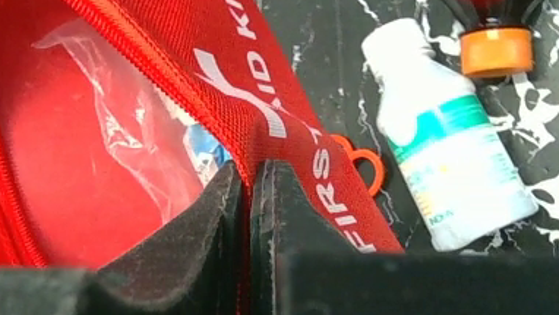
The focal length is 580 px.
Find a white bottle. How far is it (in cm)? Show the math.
Location: (466, 185)
Edge pixels: (391, 23), (488, 232)
Apparent span = sqrt((488 - 391)**2 + (232 - 23)**2) = 230 px
Actual span ~ 9.8 cm
Distance from the camera = focal length * actual span / apparent span = 580 * 9.8 / 230 = 24.7 cm
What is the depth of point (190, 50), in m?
0.145
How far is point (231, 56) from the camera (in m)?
0.156
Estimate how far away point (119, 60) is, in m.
0.180
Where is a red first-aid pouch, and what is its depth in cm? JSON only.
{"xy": [10, 178], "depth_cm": 17.7}
